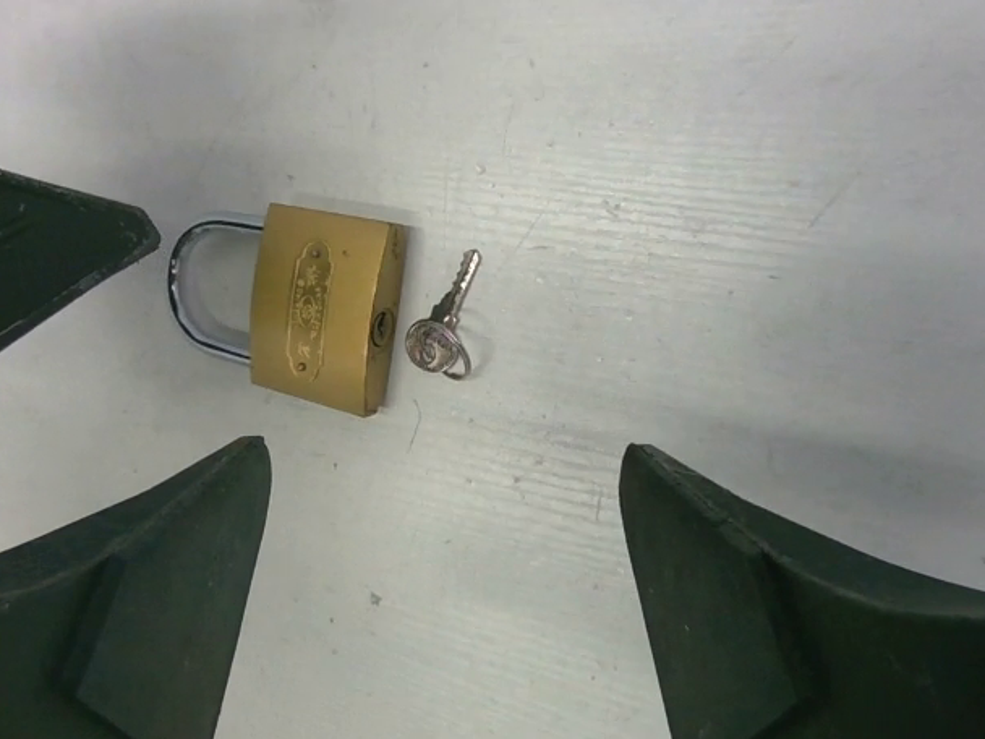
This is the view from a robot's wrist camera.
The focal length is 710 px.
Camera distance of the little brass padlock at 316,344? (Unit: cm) 24.1 cm
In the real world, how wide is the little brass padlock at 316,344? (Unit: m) 0.064 m
